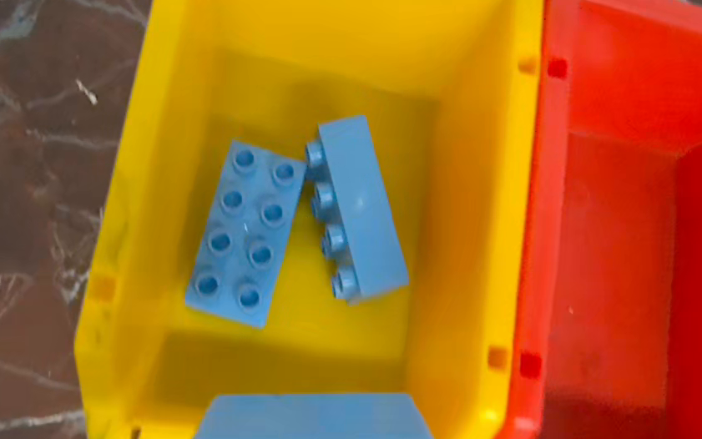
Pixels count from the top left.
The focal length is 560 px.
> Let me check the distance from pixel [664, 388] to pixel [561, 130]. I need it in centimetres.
14.0 centimetres
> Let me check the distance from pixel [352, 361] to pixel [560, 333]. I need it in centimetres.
9.4 centimetres
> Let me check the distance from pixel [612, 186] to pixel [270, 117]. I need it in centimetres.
16.1 centimetres
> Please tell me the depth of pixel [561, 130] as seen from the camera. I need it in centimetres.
18.5 centimetres
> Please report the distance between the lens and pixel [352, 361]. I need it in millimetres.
232 millimetres
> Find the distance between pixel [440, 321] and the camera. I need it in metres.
0.204 metres
